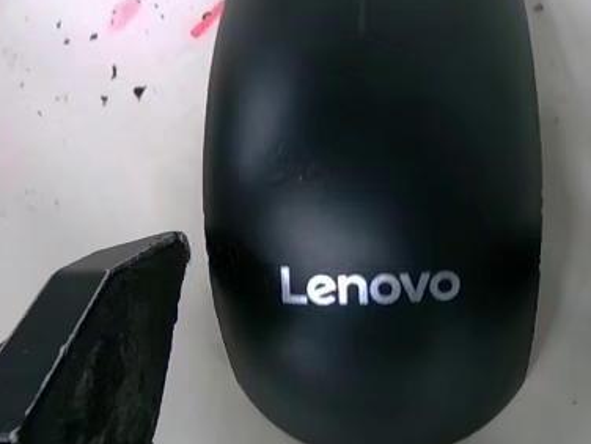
Checking: how far is the smooth black shell marked Lenovo at (x=371, y=155) from the spot at pixel (x=280, y=241)?
A) 3.7cm B) 2.0cm
B) 2.0cm
I'd like the distance from the camera to the smooth black shell marked Lenovo at (x=371, y=155).
A) 9.5cm B) 16.5cm
A) 9.5cm
How much farther away does the spot at pixel (x=585, y=103) sit than the spot at pixel (x=491, y=284)?
A) 2.3cm B) 6.8cm C) 4.0cm
A) 2.3cm
What's the as-the-crow-flies distance from the spot at pixel (x=296, y=362) to the spot at pixel (x=491, y=284)?
A) 1.9cm B) 1.1cm C) 3.3cm D) 0.6cm
C) 3.3cm
Work out how far the spot at pixel (x=198, y=235) is from the camera's viewpoint.
A) 12.3cm B) 25.3cm
A) 12.3cm
Work out how far the spot at pixel (x=403, y=175) is from the camera's viewpoint.
A) 9.3cm B) 4.4cm
A) 9.3cm
how about the spot at pixel (x=280, y=241), is it farther than 20cm from the camera
A) Yes B) No
B) No
